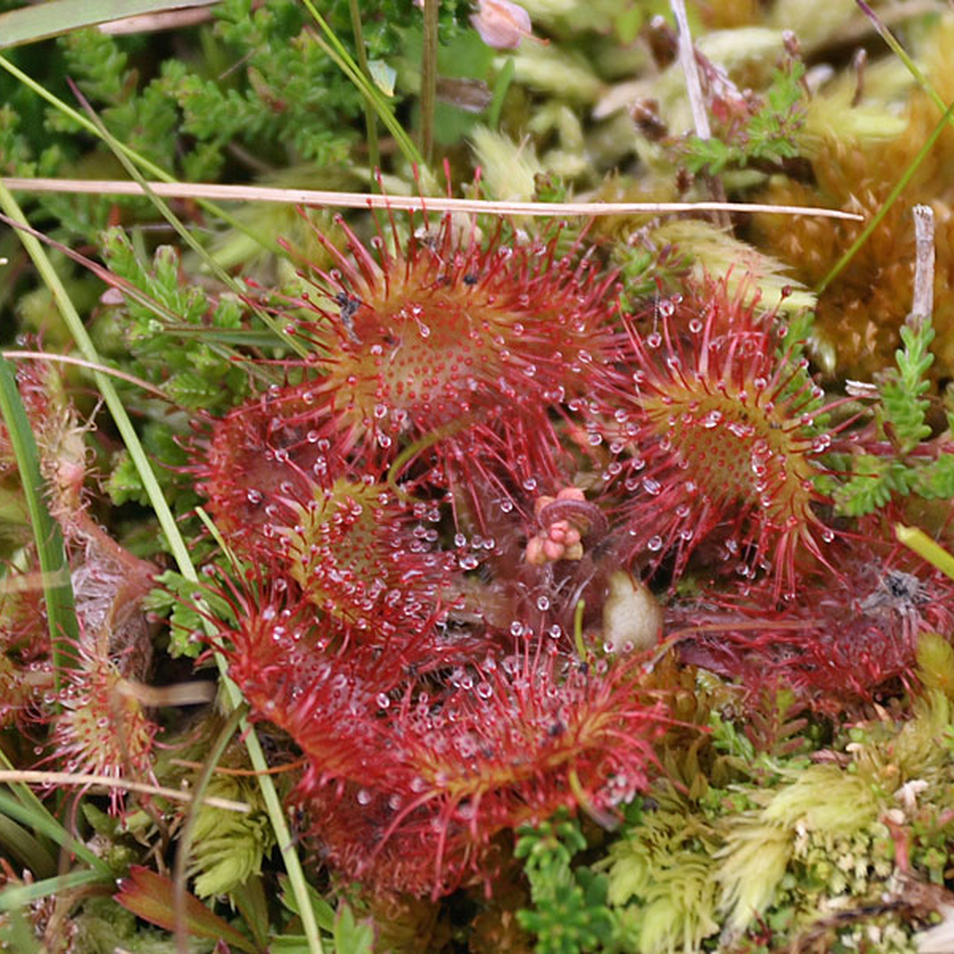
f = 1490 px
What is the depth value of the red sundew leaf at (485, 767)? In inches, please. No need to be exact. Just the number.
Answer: 3
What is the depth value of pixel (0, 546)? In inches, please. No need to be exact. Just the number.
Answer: 4
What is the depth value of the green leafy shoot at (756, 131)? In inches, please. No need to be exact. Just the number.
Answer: 4
